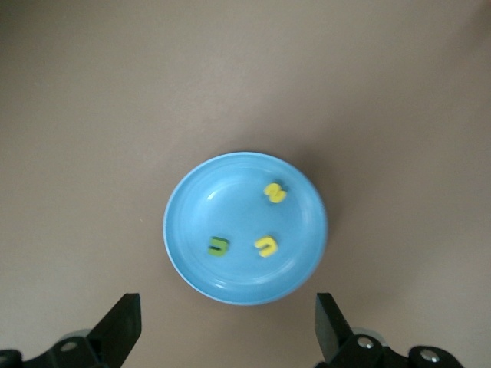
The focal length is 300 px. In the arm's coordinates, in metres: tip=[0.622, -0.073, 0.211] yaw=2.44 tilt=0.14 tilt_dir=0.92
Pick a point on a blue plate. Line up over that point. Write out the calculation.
Blue plate: at (220, 203)
Spot straight below the gripper: (238, 197)
Gap right in the picture ≈ -0.023 m
Gap up in the picture ≈ -0.007 m
Picture right, in the arm's axes = (cos(yaw), sin(yaw)) = (cos(2.44), sin(2.44)) = (-0.764, 0.645)
Picture up, in the arm's axes = (-sin(yaw), cos(yaw)) = (-0.645, -0.764)
Move = gap right × picture right + gap up × picture up = -0.023 × (-0.764, 0.645) + (-0.007) × (-0.645, -0.764) = (0.022, -0.009) m
New position = tip + move = (0.622, -0.073) + (0.022, -0.009) = (0.644, -0.082) m
Length of the move = √(0.022² + (-0.009)²) = 0.024 m
Already lined up (within 0.02 m)? 0.024 ≥ 0.02, so no
